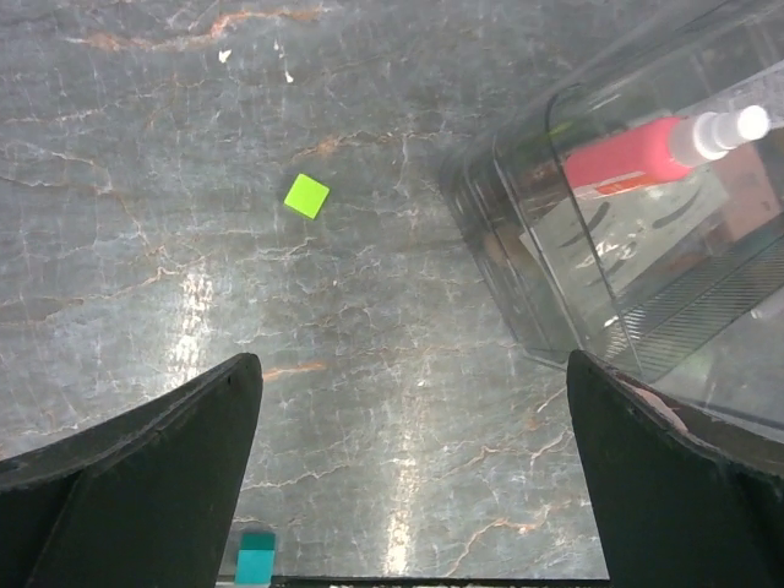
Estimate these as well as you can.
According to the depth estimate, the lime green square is thirty-eight centimetres from the camera.
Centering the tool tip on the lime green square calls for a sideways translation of eight centimetres left.
